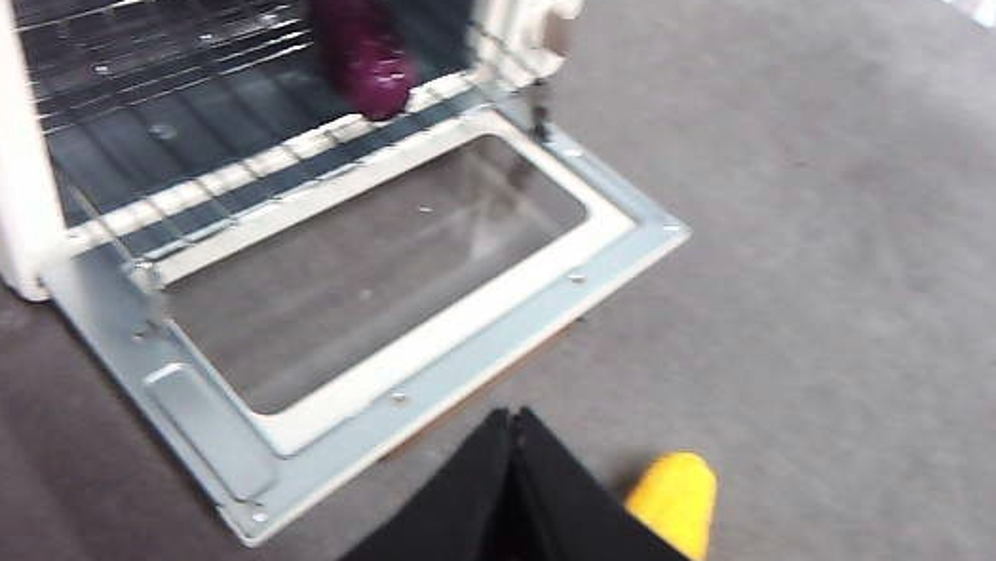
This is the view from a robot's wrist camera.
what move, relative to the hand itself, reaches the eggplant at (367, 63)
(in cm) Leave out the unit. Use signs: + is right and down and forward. (-7.5, -1.1, +35.2)
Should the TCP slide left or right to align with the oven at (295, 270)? left
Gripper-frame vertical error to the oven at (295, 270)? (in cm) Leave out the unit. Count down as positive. +10.0
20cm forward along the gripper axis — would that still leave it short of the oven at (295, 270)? yes
